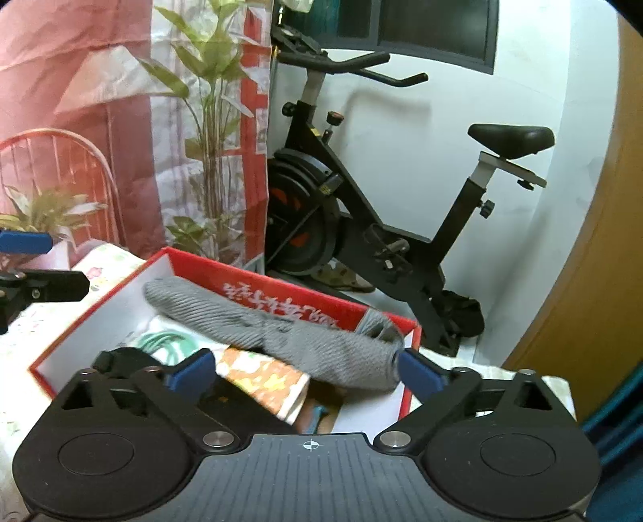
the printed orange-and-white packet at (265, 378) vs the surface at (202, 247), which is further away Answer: When the printed orange-and-white packet at (265, 378) and the surface at (202, 247) are compared by camera distance, the farther is the surface at (202, 247).
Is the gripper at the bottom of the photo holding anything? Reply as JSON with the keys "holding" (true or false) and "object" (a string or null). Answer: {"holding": false, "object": null}
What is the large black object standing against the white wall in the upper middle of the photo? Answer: It is an exercise bike.
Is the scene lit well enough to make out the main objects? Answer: Yes, the light is bright enough to see the main objects clearly.
